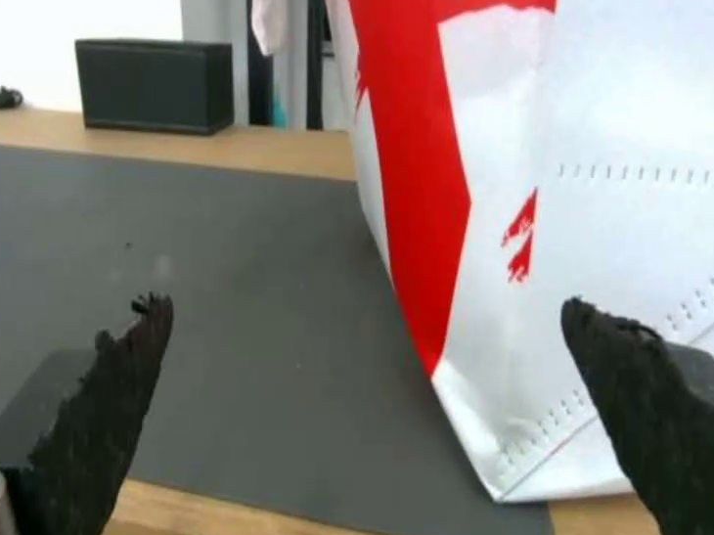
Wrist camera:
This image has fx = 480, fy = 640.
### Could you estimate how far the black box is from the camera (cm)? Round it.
71 centimetres

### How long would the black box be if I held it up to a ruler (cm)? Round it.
23 centimetres

